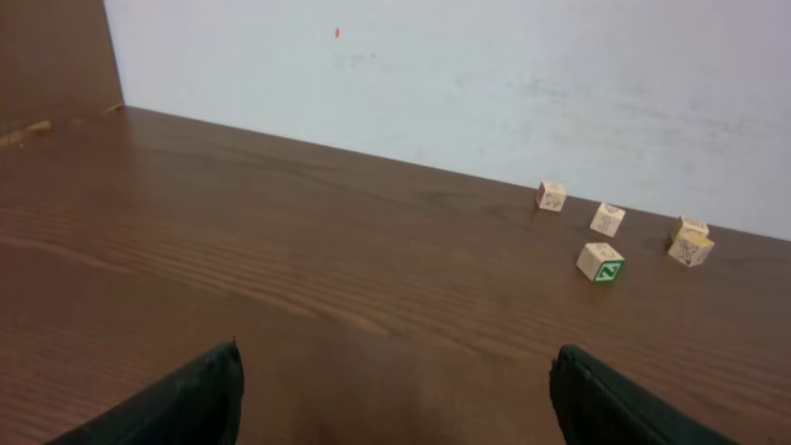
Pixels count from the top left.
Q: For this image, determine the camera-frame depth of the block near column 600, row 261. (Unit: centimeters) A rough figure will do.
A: 41 cm
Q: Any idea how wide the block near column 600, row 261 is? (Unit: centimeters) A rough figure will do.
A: 4 cm
